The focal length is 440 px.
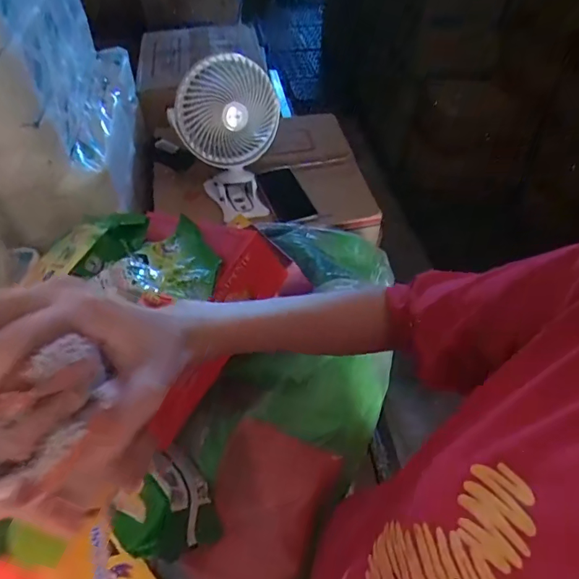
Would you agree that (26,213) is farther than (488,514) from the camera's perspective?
Yes

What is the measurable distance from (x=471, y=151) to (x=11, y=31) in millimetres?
576

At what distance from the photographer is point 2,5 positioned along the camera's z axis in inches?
19.48

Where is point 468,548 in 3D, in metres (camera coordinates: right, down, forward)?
(0.093, 0.134, 0.229)

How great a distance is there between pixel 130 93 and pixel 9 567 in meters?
0.838

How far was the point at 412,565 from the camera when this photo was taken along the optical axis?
26.8 cm

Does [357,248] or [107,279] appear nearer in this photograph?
[107,279]

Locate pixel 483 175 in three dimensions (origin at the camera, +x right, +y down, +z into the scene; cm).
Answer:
(28.1, -16.5, 64.3)

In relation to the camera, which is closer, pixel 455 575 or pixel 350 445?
pixel 455 575

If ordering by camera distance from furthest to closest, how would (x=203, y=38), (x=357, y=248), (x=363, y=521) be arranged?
(x=203, y=38) > (x=357, y=248) > (x=363, y=521)

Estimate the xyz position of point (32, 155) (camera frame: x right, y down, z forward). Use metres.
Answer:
(-0.333, -0.174, 0.575)

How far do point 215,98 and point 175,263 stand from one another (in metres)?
0.312

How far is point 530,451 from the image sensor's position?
0.221m

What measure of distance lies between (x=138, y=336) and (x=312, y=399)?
0.386 meters

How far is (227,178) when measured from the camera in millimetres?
813

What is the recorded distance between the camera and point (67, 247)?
22.97 inches

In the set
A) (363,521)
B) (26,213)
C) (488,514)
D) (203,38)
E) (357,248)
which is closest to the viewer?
(488,514)

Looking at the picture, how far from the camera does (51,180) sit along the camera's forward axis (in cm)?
60.7

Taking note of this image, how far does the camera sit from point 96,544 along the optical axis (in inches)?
8.78

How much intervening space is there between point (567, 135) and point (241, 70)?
1.500 feet

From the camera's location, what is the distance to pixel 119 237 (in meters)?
0.602

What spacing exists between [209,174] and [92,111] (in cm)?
21.9

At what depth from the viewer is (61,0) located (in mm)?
651
